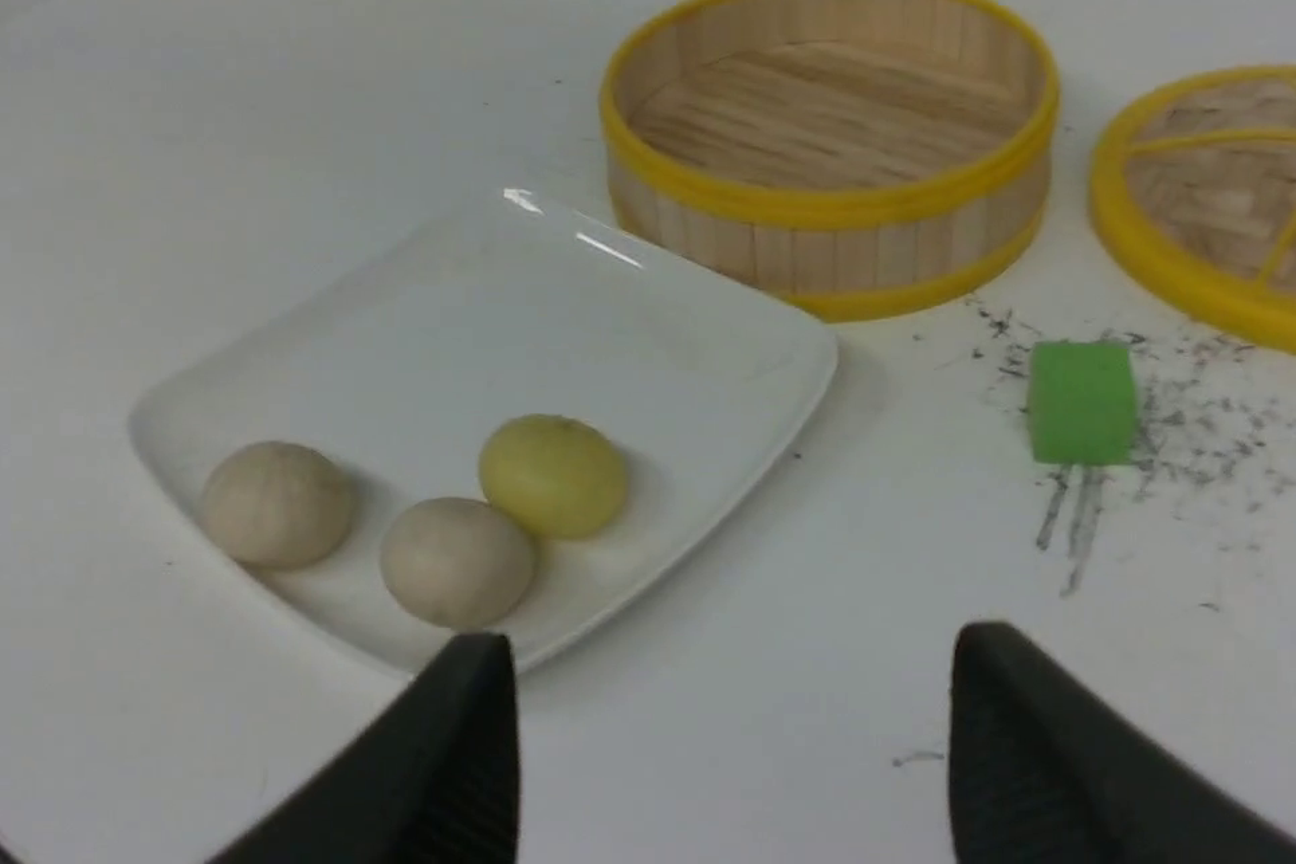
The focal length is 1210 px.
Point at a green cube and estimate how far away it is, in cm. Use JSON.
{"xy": [1080, 405], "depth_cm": 45.5}
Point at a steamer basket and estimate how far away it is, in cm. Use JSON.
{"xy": [831, 103], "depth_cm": 64.7}
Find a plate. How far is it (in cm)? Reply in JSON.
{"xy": [521, 315], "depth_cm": 56.6}
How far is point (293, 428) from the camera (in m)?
0.521
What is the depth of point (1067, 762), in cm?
8.8
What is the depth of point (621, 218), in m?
0.604
